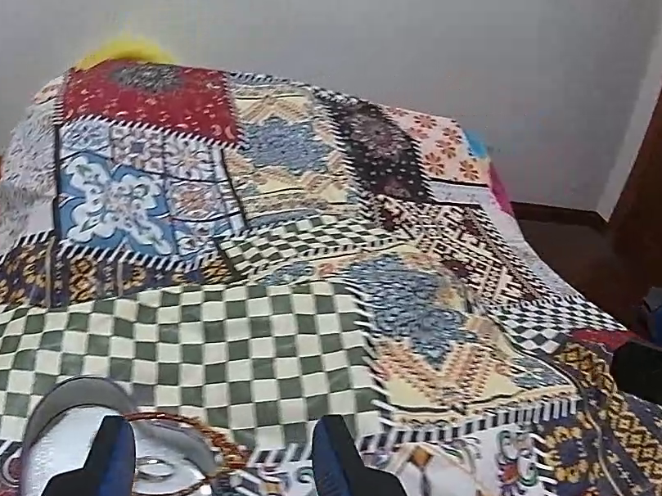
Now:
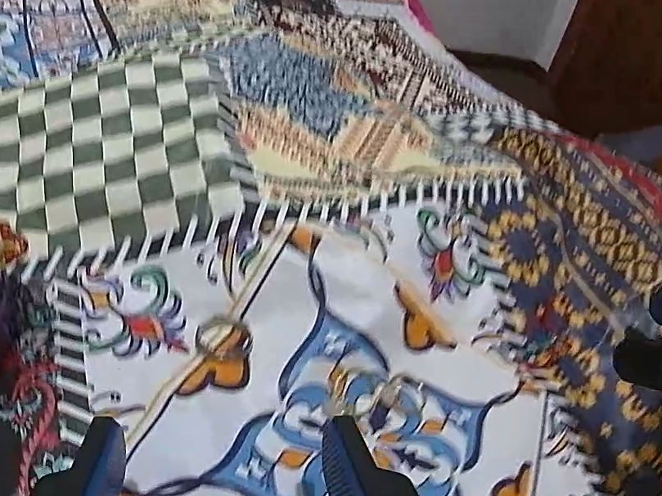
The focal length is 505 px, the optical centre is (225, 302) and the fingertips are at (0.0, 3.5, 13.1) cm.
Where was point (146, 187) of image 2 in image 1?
[311, 405]
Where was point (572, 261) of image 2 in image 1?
[605, 460]
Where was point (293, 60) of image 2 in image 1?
[410, 285]
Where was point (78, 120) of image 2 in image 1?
[254, 336]
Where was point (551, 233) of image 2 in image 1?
[592, 439]
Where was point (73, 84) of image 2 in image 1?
[248, 300]
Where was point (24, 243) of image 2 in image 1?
[241, 455]
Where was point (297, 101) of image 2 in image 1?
[415, 328]
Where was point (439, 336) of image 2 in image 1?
out of view
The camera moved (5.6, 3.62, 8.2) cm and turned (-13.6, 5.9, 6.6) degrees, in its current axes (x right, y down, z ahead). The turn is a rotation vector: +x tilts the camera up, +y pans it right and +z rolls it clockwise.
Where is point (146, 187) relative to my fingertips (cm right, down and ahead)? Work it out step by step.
In image 1: (311, 405)
Lens distortion: small
With the camera's turn undone = (311, 405) rotated by (13.6, -5.9, -6.6) degrees = (261, 276)
Disparity in x = 261 - 146 = 115 px
Pixels from centre = 261 - 225 = 36 px
Depth = (focal length * move right - pixels from centre * move ahead) / disparity = (505 * 5.6 - 36 * 8.2) / 115 = (2828 - 295.2) / 115 = 2532.8 / 115 = 22.0 cm
Right of the camera ~ -3.5 cm
Down from the camera ~ -5.2 cm
From the fingertips = (right, down, depth) - fingertips = (-3.5, -5.2, 22.0) - (0.0, 3.5, 13.1) = (-3.5, -8.7, 8.9) cm
Between the fingers? no
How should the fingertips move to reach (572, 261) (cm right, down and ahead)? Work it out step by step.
In image 1: (605, 460)
Lens distortion: too large to triangulate
Depth ~ 23.4 cm
Right of the camera ~ 19.5 cm
Down from the camera ~ -2.3 cm
From the fingertips = (right, down, depth) - fingertips = (19.5, -2.3, 23.4) - (0.0, 3.5, 13.1) = (19.5, -5.8, 10.3) cm
Between the fingers? no
